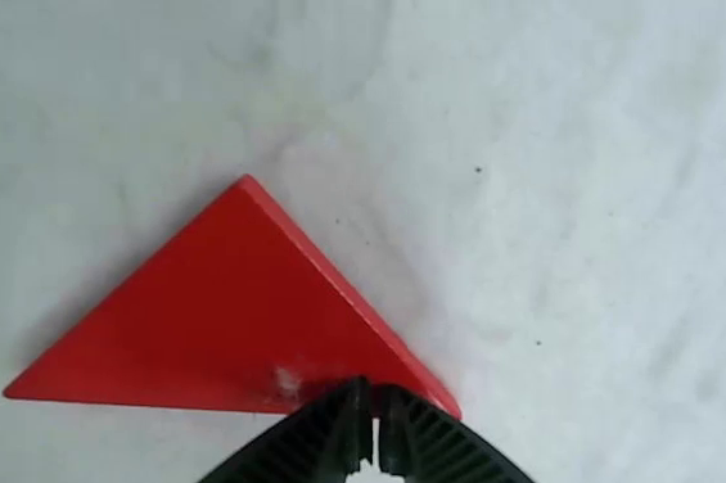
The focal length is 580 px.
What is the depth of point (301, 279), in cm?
11.8
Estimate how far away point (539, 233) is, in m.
0.12
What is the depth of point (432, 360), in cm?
13.0
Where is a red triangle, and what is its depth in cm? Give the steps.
Location: (234, 321)
Endpoints: (232, 410), (245, 176)
Size in the image = √((245 - 232)² + (410 - 176)²) = 234 px
True size ≈ 5.1 cm
Distance from the camera = focal length · true size / size in the image = 580 · 5.1 / 234 = 12.6 cm
